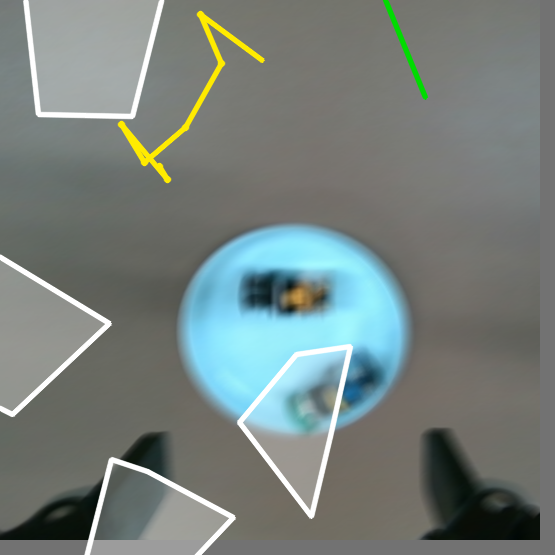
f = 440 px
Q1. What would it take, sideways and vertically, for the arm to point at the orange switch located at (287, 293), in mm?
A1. left: 20, then up: 32

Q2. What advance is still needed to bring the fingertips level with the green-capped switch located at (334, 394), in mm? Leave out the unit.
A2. 191

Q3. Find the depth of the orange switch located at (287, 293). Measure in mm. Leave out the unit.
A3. 336

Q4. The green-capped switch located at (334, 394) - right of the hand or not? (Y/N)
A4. Y.

